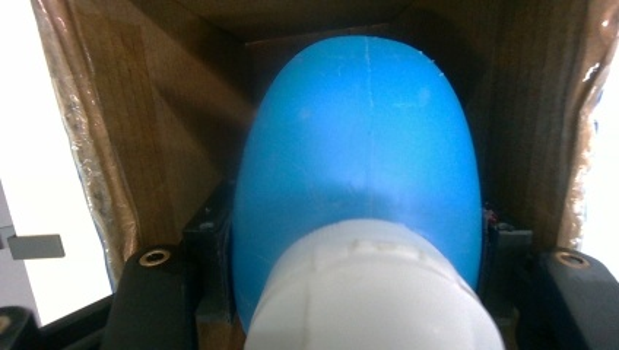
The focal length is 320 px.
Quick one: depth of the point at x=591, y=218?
239 millimetres.
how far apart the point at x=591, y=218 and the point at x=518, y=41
238 millimetres.
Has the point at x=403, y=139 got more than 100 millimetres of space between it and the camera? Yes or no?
No.
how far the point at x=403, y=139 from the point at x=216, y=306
56 millimetres.
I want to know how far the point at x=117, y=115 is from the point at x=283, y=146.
33 millimetres.
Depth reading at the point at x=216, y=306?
73 millimetres.
